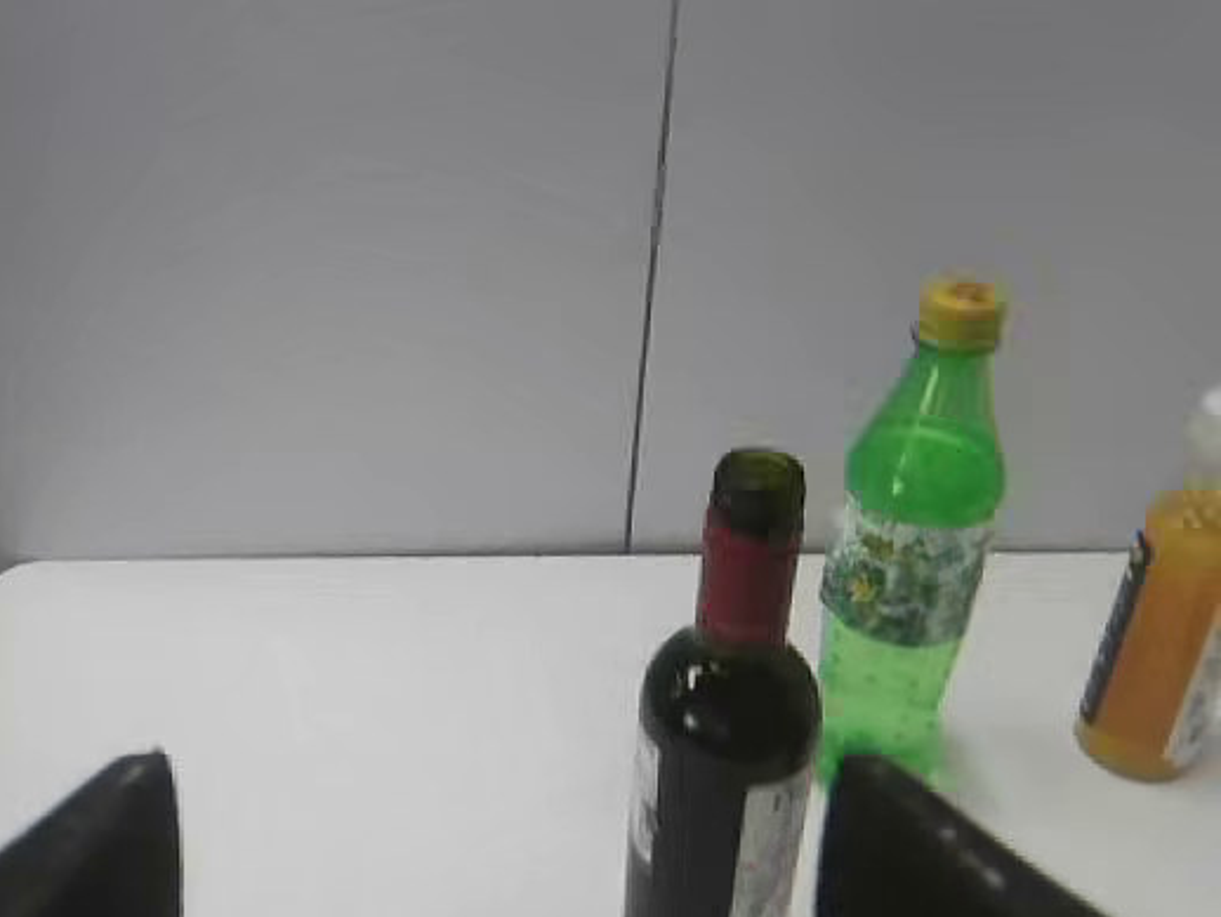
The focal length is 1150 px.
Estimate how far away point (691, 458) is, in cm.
68.6
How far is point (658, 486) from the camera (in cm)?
69.6
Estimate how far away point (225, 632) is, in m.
0.616
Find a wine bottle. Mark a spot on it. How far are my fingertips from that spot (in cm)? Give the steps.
Where the fingertips would meet: pixel (495, 842), depth ≈ 12.0 cm
Wine bottle: pixel (722, 790), depth ≈ 36.6 cm
Ahead = object depth - fingertip depth = 36.6 - 12.0 = 24.6 cm
Right of the fingertips ≈ 7.6 cm
Down from the fingertips ≈ 5.0 cm
Distance = √(ahead² + right² + down²) = √(24.6² + 7.6² + 5.0²) = 26.2 cm
